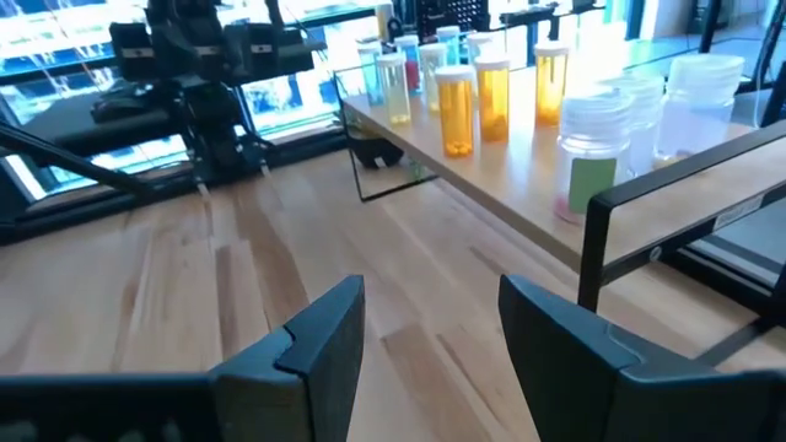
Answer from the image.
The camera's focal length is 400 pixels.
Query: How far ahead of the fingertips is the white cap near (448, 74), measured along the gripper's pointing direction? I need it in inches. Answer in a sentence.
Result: The along-axis distance from the fingertips to the white cap near (448, 74) works out to 7.4 in.
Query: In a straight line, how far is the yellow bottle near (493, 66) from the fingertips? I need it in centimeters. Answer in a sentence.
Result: Measured from the fingertips, the yellow bottle near (493, 66) is 22.0 cm away.
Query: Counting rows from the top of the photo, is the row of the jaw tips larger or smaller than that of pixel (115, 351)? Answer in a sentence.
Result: The row number is smaller for the jaw tips.
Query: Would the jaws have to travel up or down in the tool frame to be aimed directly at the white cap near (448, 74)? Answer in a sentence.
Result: For pointing at the white cap near (448, 74), the required vertical shift in the gripper's frame is up.
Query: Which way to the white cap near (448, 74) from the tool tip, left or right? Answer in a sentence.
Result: In the photo, the white cap near (448, 74) is found to the right of the gripper.
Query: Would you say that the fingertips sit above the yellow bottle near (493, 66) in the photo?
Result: No.
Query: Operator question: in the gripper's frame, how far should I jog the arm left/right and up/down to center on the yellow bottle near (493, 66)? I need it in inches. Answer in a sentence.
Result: In the gripper's own frame, pointing the fingers straight at the yellow bottle near (493, 66) calls for a shift of 2.1 in right and 2.3 in up.
